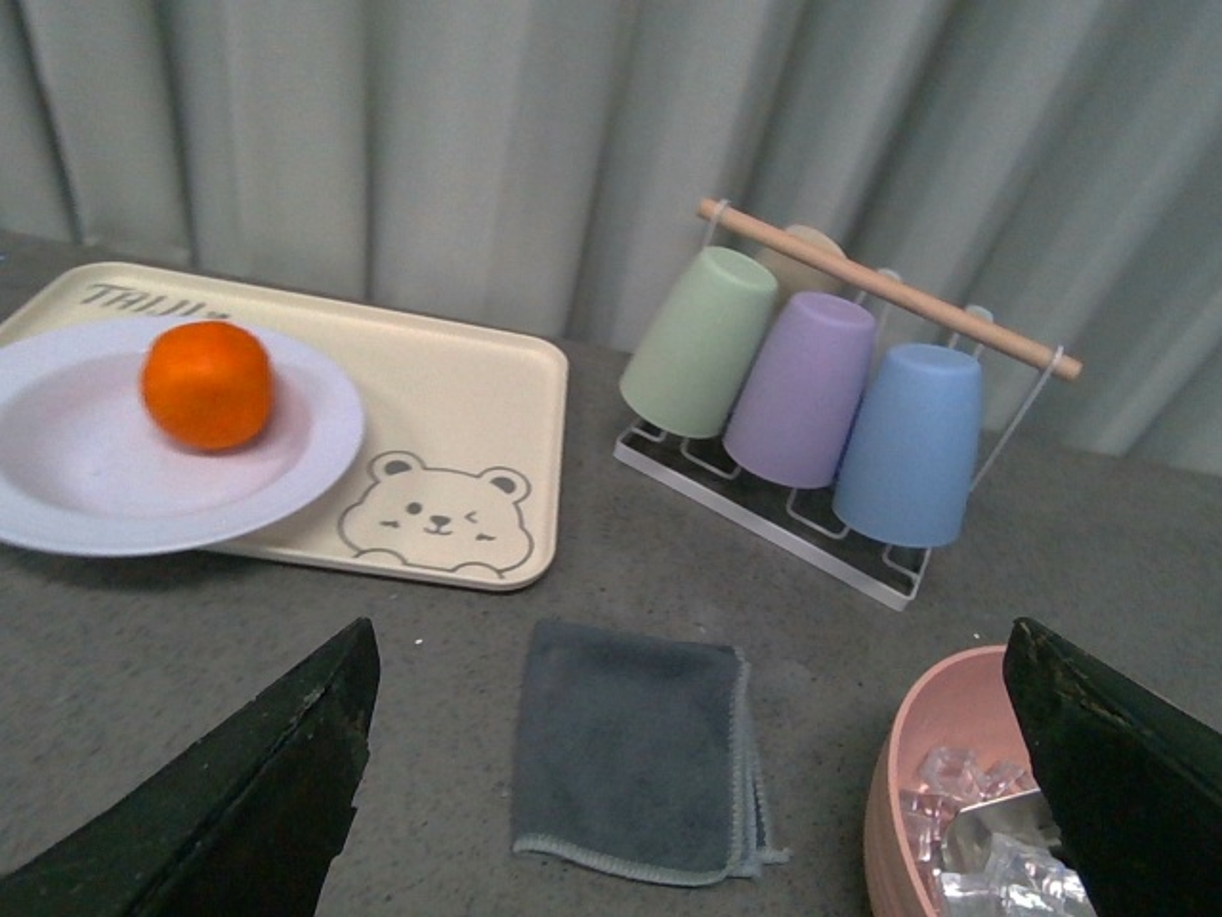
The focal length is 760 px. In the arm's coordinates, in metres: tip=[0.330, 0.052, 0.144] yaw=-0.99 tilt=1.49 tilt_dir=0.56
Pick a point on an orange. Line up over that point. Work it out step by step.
Orange: pixel (207, 383)
Where the gripper would land: below the picture
Gap right in the picture ≈ -0.211 m
Gap up in the picture ≈ 0.311 m
Picture right, in the arm's axes = (cos(yaw), sin(yaw)) = (cos(-0.99), sin(-0.99)) = (0.549, -0.836)
Picture up, in the arm's axes = (-sin(yaw), cos(yaw)) = (0.836, 0.549)
Move = gap right × picture right + gap up × picture up = -0.211 × (0.549, -0.836) + 0.311 × (0.836, 0.549) = (0.144, 0.347) m
Target = tip + move = (0.330, 0.052) + (0.144, 0.347) = (0.474, 0.399) m
Length of the move = √(0.144² + 0.347²) = 0.376 m
Lined up before moving (within 0.02 m)? 0.376 ≥ 0.02, so no
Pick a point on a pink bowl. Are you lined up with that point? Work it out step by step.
Pink bowl: pixel (955, 805)
Where the gripper would land: below the picture
Gap right in the picture ≈ 0.192 m
Gap up in the picture ≈ 0.125 m
Picture right, in the arm's axes = (cos(yaw), sin(yaw)) = (cos(-0.99), sin(-0.99)) = (0.549, -0.836)
Picture up, in the arm's axes = (-sin(yaw), cos(yaw)) = (0.836, 0.549)
Move = gap right × picture right + gap up × picture up = 0.192 × (0.549, -0.836) + 0.125 × (0.836, 0.549) = (0.210, -0.092) m
Target = tip + move = (0.330, 0.052) + (0.210, -0.092) = (0.540, -0.040) m
Length of the move = √(0.210² + (-0.092)²) = 0.229 m
Lined up (within 0.02 m)? 0.229 ≥ 0.02, so no
